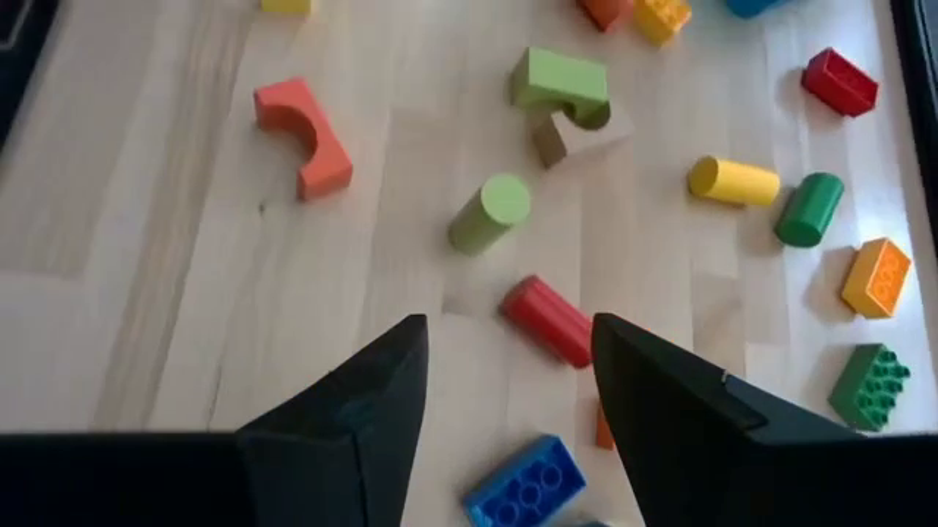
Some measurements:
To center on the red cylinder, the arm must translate right.
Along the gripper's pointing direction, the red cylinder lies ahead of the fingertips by 16 centimetres.
